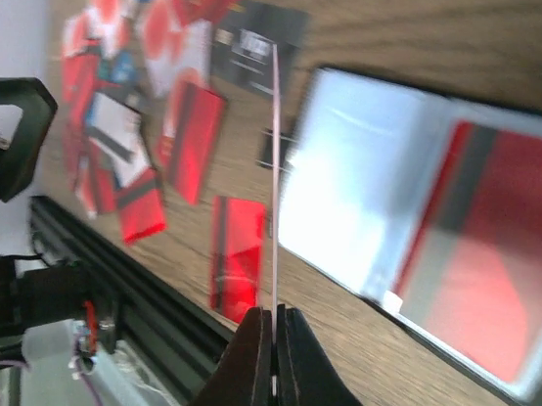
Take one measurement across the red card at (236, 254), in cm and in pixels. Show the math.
Physical size ~ 8.5 cm
Edge pixels: (234, 321), (239, 199)
Apparent size = sqrt((239 - 234)**2 + (321 - 199)**2) = 122 px
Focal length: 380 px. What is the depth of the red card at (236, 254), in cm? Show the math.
Depth = focal length * physical size / apparent size = 380 * 8.5 / 122 = 26.5 cm
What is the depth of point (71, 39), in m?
0.489
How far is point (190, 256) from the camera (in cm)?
30.4
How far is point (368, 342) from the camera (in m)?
0.190
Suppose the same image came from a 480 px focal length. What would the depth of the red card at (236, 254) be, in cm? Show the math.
Depth = focal length * physical size / apparent size = 480 * 8.5 / 122 = 33.4 cm
